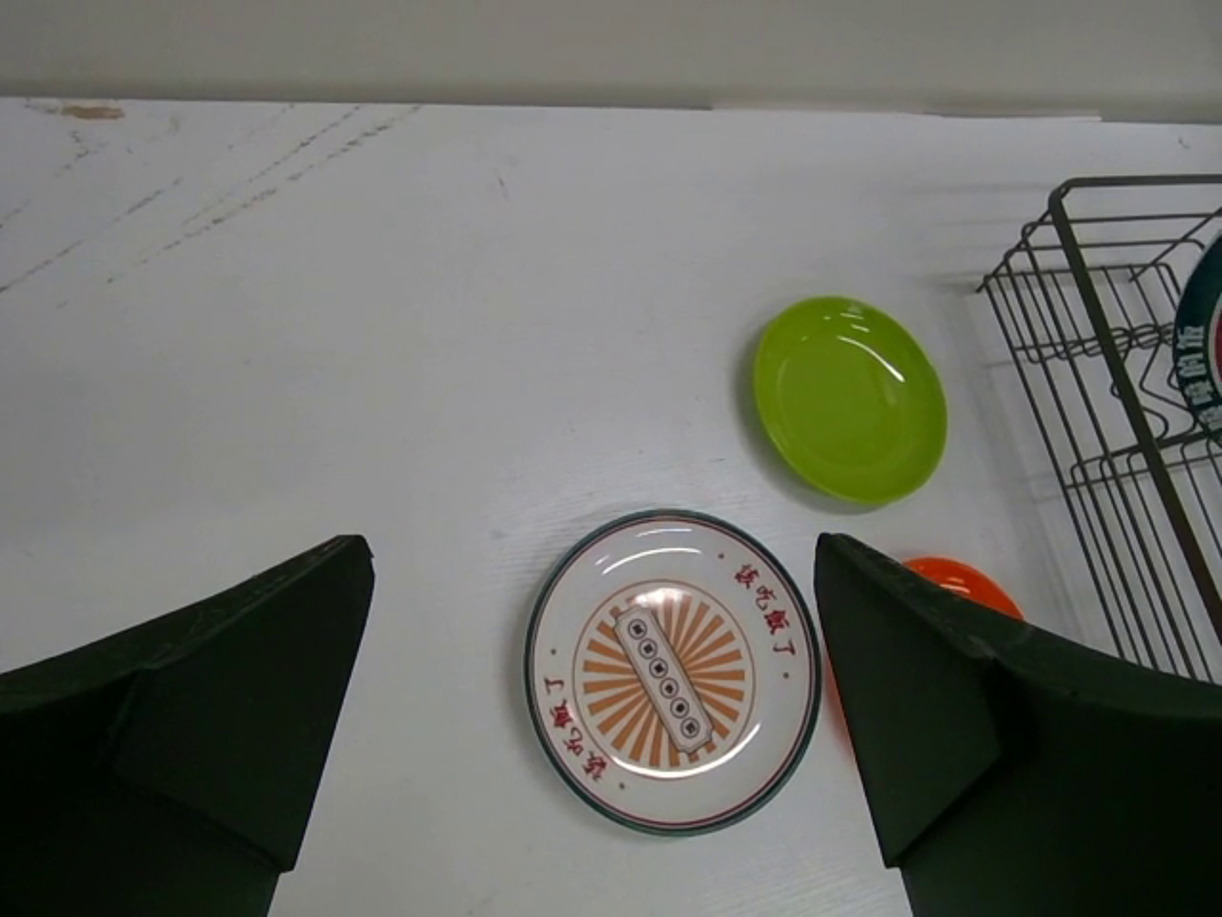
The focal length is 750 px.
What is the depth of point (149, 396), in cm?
39.9
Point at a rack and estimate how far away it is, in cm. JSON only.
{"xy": [1083, 295], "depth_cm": 48.7}
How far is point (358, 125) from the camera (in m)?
0.480
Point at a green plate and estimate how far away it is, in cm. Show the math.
Position in the image: (850, 402)
Edge pixels: (773, 322), (927, 476)
Span in the image = √((927 − 773)² + (476 − 322)²) = 218 px
Real span ≈ 15.0 cm
Distance from the camera = focal length × real span / span in the image = 750 × 15.0 / 218 = 51.6 cm
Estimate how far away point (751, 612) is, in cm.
45.9
